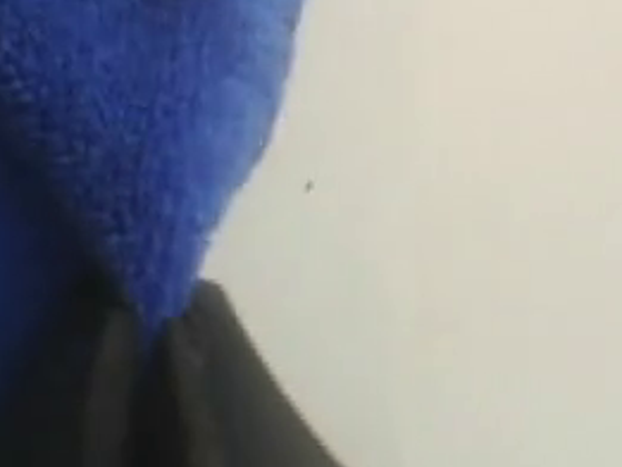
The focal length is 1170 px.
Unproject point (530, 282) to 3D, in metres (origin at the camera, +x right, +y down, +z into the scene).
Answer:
(0.028, 0.006, 0.160)

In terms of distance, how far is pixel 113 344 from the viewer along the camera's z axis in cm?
10.1

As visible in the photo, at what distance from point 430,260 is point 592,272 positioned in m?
0.02

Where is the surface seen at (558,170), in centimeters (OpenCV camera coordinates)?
(3.1, -0.8, 15.7)

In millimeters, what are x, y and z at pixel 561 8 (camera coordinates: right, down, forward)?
(31, -28, 152)

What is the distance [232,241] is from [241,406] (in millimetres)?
60

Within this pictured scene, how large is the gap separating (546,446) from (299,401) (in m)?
0.03

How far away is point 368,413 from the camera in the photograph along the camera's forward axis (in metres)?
0.16

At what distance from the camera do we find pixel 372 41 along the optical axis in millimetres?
149

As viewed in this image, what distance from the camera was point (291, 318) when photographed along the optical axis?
6.13 inches

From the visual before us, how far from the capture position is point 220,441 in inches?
3.48

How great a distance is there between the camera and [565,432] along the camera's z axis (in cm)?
16.6

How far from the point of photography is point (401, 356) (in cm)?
16.0

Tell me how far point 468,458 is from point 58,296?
2.62 inches

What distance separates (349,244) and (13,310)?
49mm

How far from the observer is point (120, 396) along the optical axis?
0.09 metres

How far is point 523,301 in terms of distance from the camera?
0.527 feet
